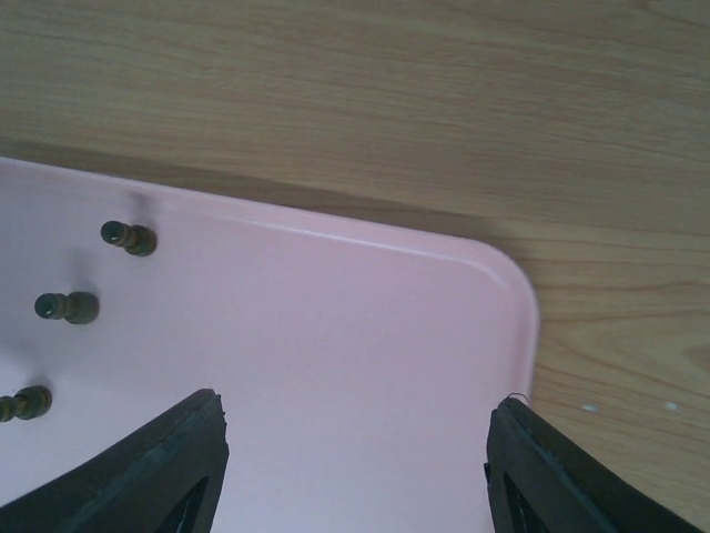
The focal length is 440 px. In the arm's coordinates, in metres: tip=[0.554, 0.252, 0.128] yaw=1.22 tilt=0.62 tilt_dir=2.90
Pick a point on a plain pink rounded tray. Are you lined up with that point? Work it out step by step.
Plain pink rounded tray: at (361, 347)
Where the gripper would land if it went straight down: (378, 378)
Offset right in the image ≈ -0.008 m
Offset up in the image ≈ 0.014 m
Image right, in the arm's axes = (cos(yaw), sin(yaw)) = (cos(1.22), sin(1.22)) = (0.344, 0.939)
Image up, in the arm's axes = (-sin(yaw), cos(yaw)) = (-0.939, 0.344)
Move = offset right · image right + offset up · image up = -0.008 · (0.344, 0.939) + 0.014 · (-0.939, 0.344) = (-0.016, -0.003) m
New position = tip + move = (0.554, 0.252) + (-0.016, -0.003) = (0.538, 0.249) m
Distance to move = √((-0.016)² + (-0.003)²) = 0.016 m
Lined up (within 0.02 m)? 0.016 < 0.02, so yes
